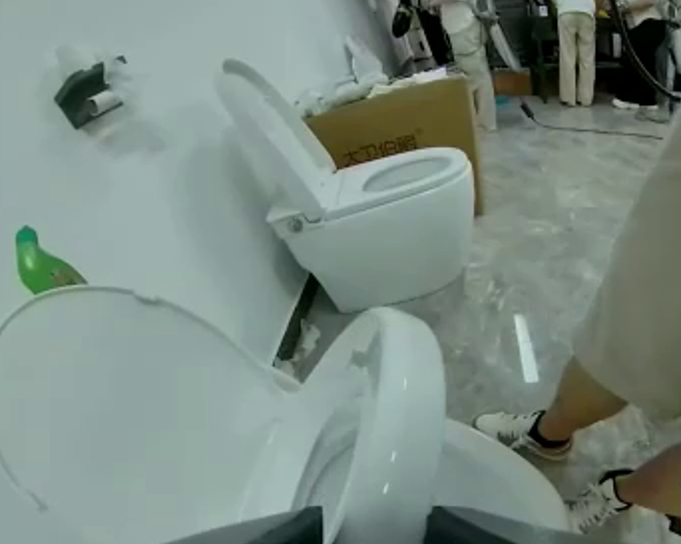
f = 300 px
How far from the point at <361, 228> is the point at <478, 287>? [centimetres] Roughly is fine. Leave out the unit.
51
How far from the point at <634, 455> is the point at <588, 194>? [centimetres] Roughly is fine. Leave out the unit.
132
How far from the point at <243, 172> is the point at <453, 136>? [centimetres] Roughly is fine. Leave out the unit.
86
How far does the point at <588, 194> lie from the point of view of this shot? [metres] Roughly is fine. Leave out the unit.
1.31
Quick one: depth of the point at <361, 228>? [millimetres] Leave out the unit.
997
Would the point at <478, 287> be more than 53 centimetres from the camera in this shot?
Yep.
